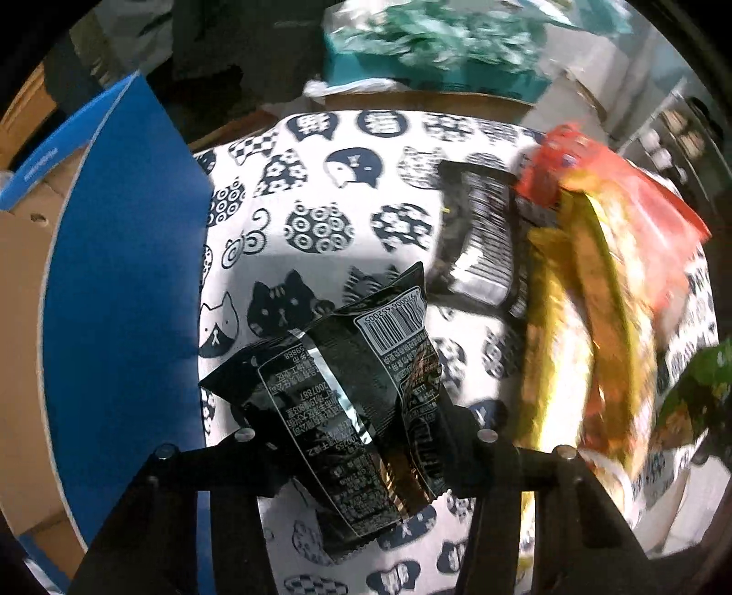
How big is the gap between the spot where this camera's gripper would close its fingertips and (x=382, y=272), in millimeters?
63

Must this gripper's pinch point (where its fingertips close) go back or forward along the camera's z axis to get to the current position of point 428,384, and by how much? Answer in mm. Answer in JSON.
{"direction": "back", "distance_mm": 37}

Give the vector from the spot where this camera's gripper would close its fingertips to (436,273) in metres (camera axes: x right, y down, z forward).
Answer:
(0.039, -0.054, 0.019)

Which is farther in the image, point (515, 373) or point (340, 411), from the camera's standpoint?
point (515, 373)

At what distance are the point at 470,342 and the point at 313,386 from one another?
0.380 ft

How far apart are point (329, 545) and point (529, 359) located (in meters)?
0.135

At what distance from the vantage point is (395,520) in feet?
0.262

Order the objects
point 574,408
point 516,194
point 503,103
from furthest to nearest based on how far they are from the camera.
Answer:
point 503,103 → point 516,194 → point 574,408

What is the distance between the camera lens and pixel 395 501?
0.081 meters

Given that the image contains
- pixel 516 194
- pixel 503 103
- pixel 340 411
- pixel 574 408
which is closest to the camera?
pixel 340 411

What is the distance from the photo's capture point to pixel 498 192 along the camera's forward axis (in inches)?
5.85

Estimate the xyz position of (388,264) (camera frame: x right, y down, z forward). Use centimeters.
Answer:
(1.4, -2.6, 16.1)

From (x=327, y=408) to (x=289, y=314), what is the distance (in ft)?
0.245

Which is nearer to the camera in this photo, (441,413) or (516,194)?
(441,413)

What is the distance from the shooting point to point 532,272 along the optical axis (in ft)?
0.480

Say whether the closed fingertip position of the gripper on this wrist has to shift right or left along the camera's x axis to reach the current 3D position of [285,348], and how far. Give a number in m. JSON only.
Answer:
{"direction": "left", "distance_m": 0.023}

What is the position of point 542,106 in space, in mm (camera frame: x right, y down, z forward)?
(699, -792, 714)

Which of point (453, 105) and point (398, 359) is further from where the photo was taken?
point (453, 105)

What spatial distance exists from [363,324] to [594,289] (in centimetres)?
10.9

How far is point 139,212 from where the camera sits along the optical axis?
3.53 inches

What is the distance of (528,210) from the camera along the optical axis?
6.22 inches

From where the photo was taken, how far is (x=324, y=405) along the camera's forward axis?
7.5 cm

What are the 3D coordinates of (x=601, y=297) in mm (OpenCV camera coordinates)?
(109, -5, 95)

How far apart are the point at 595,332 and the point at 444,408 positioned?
0.305 feet

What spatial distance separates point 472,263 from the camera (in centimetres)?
13.7

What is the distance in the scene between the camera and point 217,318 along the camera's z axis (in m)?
0.150

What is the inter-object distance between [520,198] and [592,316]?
0.095 meters
